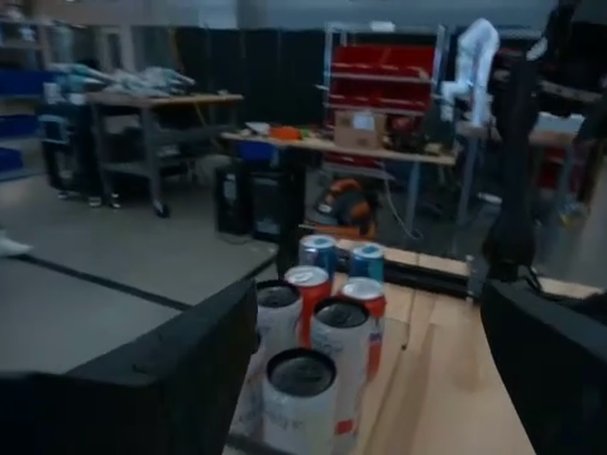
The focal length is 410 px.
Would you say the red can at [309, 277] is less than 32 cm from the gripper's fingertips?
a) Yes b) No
b

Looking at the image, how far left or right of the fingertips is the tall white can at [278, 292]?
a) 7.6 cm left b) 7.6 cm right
a

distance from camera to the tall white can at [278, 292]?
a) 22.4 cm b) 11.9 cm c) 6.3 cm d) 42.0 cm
d

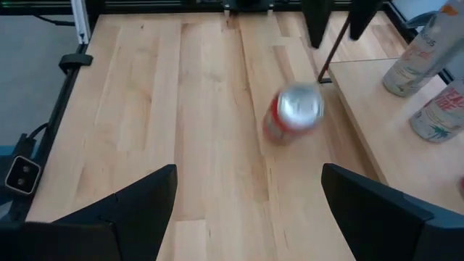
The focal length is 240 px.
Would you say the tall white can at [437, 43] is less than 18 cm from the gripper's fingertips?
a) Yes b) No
b

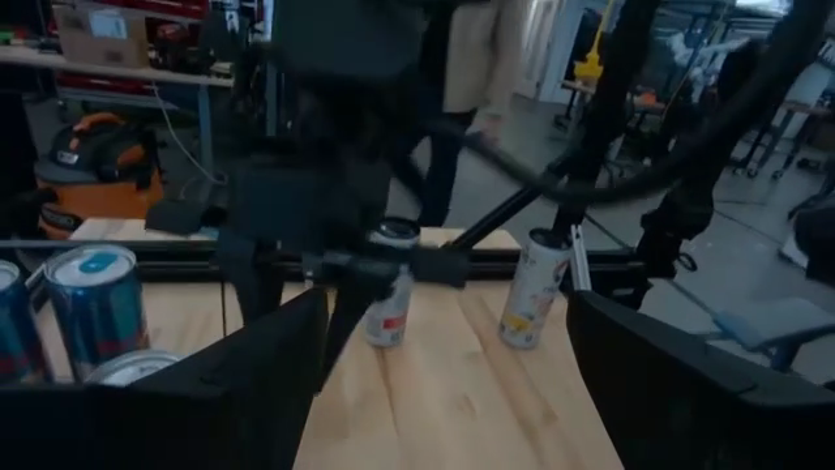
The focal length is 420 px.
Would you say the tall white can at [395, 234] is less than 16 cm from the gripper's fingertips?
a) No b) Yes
a

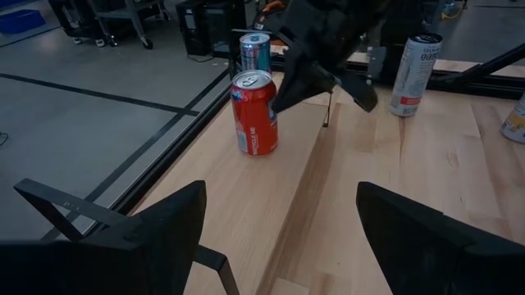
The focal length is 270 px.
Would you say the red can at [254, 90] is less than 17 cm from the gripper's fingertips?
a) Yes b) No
b

